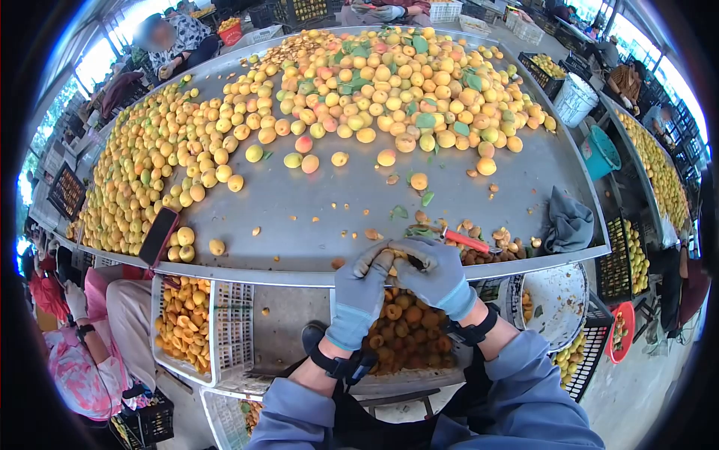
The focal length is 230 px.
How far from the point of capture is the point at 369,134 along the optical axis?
1.700 feet

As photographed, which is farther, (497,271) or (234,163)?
(234,163)

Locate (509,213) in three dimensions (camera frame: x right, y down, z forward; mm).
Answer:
(335, -19, 466)

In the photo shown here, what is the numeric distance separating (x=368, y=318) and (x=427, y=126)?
439mm

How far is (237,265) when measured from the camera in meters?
0.441

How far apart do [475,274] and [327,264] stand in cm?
27.9

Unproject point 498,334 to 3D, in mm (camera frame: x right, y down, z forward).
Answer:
(187, 162, 259)

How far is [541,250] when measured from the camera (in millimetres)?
415

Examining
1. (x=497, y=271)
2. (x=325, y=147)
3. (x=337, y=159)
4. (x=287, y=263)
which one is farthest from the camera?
(x=325, y=147)

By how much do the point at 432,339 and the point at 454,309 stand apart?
39.0 centimetres

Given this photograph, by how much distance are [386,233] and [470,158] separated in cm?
29.9

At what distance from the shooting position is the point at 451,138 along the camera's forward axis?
0.509m

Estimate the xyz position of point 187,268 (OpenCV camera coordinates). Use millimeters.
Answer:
(-400, 104, 389)

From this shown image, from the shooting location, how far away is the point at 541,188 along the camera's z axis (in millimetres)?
488

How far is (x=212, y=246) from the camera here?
0.426 metres

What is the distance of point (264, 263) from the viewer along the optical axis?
1.458 feet

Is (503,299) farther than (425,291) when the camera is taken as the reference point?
Yes

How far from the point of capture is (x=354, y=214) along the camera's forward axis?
0.474 metres

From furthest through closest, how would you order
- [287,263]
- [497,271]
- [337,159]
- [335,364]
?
[337,159] > [287,263] > [497,271] > [335,364]

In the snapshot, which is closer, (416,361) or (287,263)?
(287,263)

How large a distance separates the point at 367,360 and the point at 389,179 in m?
0.361

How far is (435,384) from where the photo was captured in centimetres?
44.5

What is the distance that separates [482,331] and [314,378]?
24.6 centimetres
